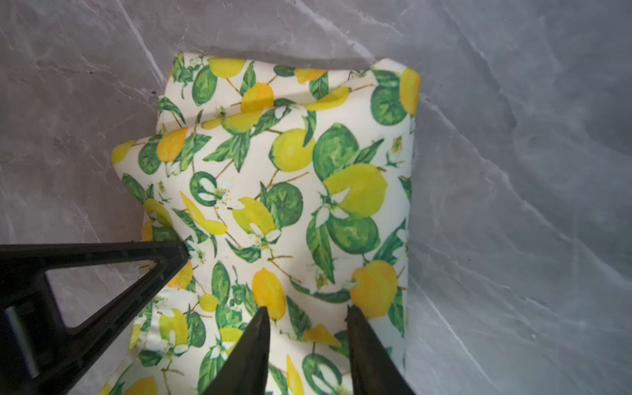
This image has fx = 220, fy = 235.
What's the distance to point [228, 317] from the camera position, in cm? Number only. 13.0
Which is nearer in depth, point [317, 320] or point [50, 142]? point [317, 320]
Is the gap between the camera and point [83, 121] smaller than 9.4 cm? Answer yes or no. No
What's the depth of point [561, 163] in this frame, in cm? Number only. 11.6
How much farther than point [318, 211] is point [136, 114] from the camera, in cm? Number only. 8.8
